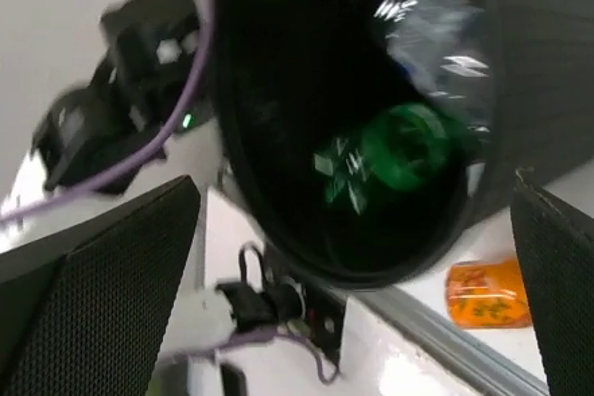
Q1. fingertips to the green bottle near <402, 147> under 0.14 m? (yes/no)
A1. No

